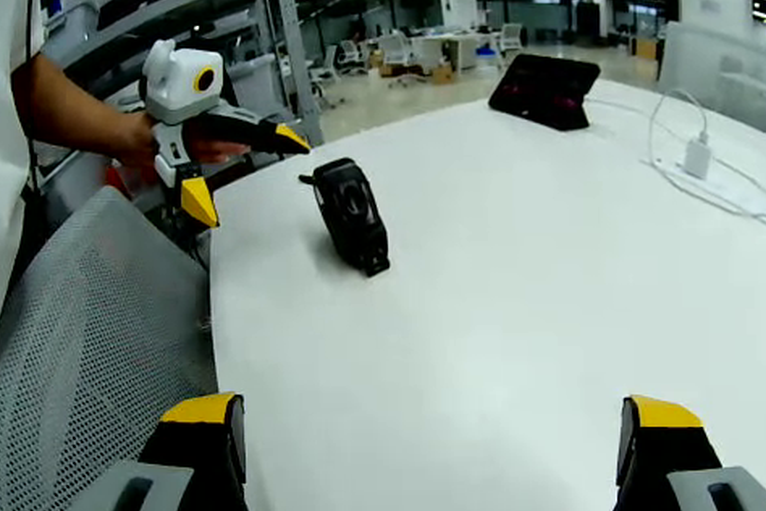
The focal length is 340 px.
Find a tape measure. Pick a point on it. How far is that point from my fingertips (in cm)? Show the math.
Where the fingertips would meet: pixel (443, 385), depth: about 12.5 cm
Tape measure: pixel (351, 209), depth: about 28.6 cm
Forward = object depth - fingertip depth = 28.6 - 12.5 = 16.1 cm
Right of the fingertips: about -7.4 cm
Down from the fingertips: about -7.9 cm
Straight-line distance = sqrt(forward^2 + right^2 + down^2) = sqrt(16.1^2 + (-7.4)^2 + (-7.9)^2) = 19.4 cm
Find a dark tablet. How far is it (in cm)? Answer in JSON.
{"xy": [545, 88], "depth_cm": 59.5}
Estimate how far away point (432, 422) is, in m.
0.178
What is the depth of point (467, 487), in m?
0.143
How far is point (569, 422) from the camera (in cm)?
16.5
